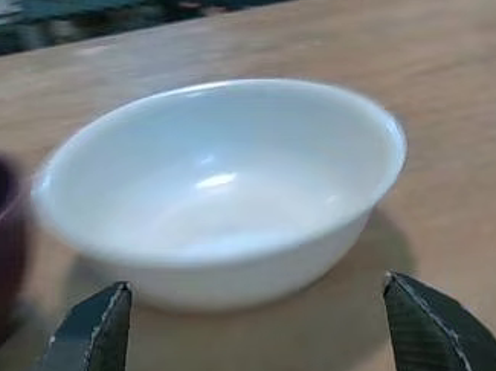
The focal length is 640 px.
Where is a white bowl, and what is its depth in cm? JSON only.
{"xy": [220, 185], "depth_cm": 32.1}
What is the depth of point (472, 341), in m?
0.079
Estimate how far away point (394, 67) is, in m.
0.452
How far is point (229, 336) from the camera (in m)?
0.244
